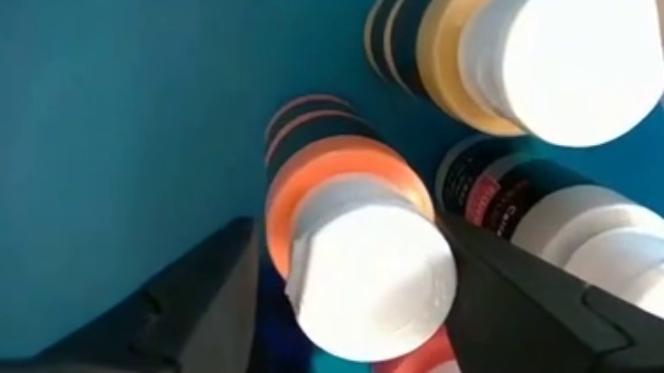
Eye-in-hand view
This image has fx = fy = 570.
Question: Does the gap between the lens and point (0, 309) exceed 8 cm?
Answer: yes

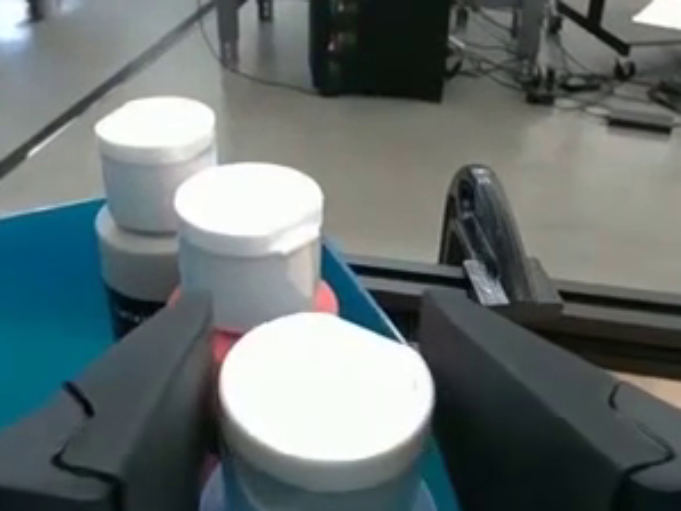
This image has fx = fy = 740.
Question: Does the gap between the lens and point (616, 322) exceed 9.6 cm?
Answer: yes

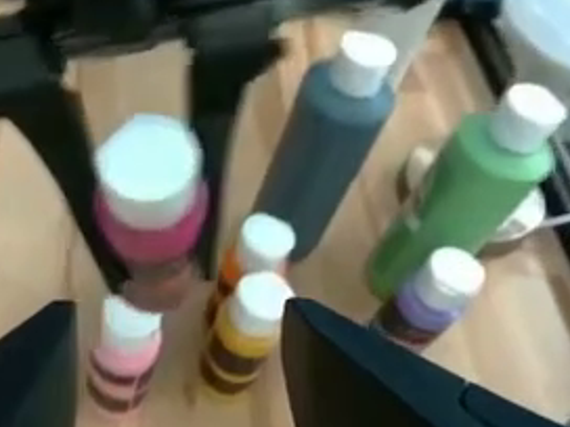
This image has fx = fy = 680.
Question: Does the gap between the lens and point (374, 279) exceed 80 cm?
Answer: no

